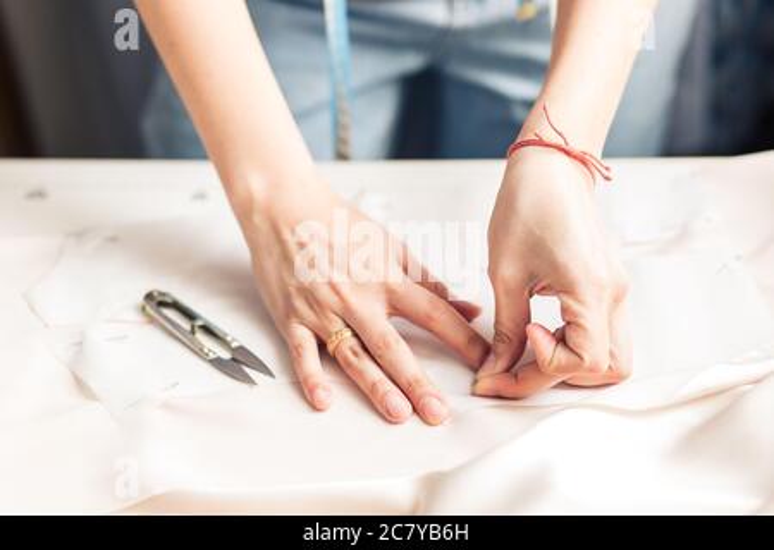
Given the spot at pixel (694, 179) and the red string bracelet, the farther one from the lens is the spot at pixel (694, 179).
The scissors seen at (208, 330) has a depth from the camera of 84.4 cm.
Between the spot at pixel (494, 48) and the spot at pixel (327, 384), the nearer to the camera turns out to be the spot at pixel (327, 384).
